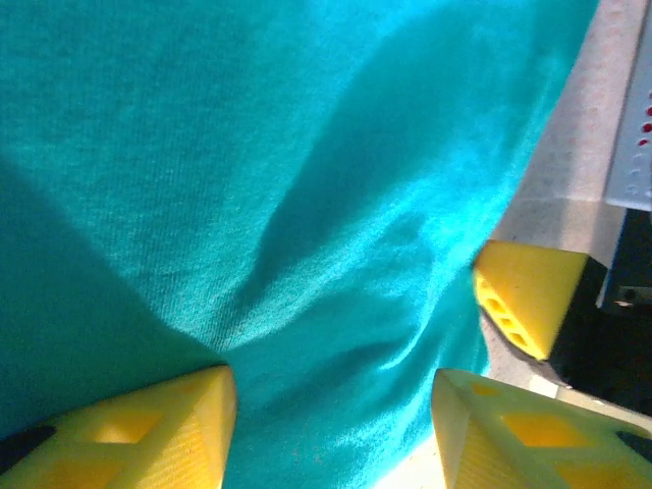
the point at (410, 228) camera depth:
12.7 centimeters
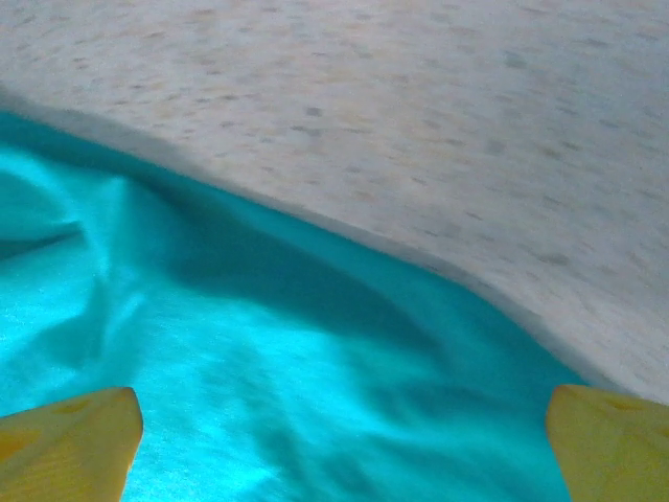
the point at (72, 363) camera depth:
17.7 centimeters
